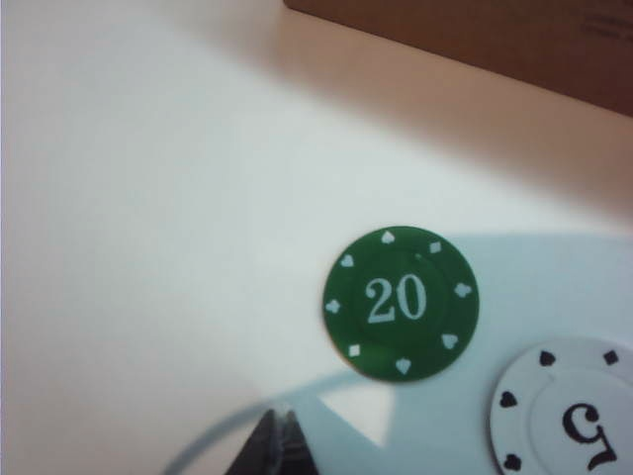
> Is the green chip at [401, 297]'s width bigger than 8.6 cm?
no
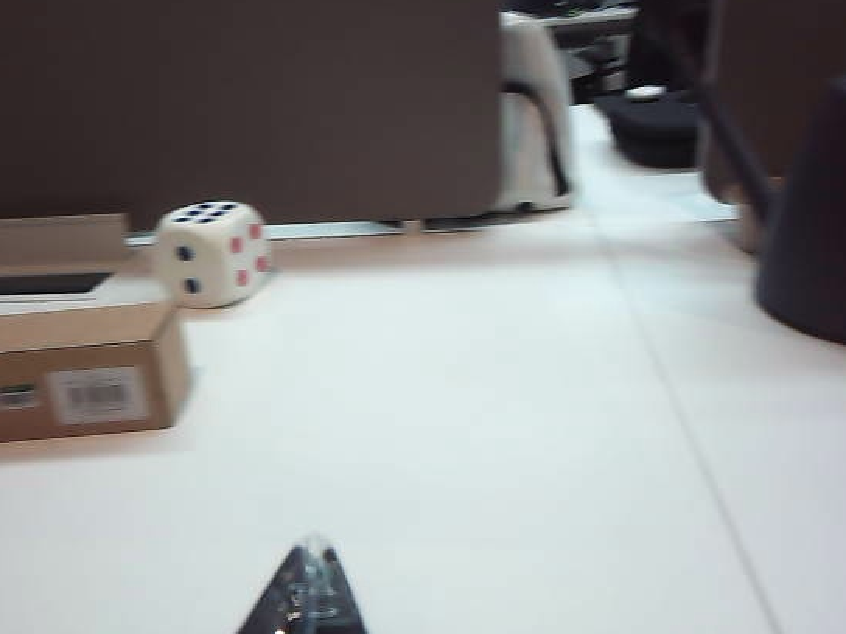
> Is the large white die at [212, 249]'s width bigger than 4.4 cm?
yes
